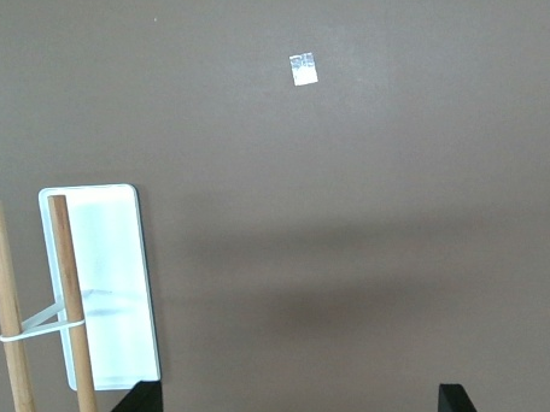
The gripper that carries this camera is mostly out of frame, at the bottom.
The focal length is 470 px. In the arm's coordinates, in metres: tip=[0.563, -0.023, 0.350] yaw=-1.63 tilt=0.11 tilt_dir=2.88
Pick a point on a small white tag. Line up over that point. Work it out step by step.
Small white tag: at (302, 63)
Going straight down, the gripper lands at: (329, 210)
Error right in the image ≈ -0.025 m
Error up in the image ≈ 0.156 m
Image right, in the arm's axes = (cos(yaw), sin(yaw)) = (cos(-1.63), sin(-1.63)) = (-0.059, -0.998)
Image up, in the arm's axes = (-sin(yaw), cos(yaw)) = (0.998, -0.059)
Move = error right · image right + error up · image up = -0.025 · (-0.059, -0.998) + 0.156 · (0.998, -0.059) = (0.157, 0.016) m
New position = tip + move = (0.563, -0.023) + (0.157, 0.016) = (0.720, -0.007) m
Distance to move = √(0.157² + 0.016²) = 0.158 m
Lined up before moving (within 0.02 m)? 0.158 ≥ 0.02, so no
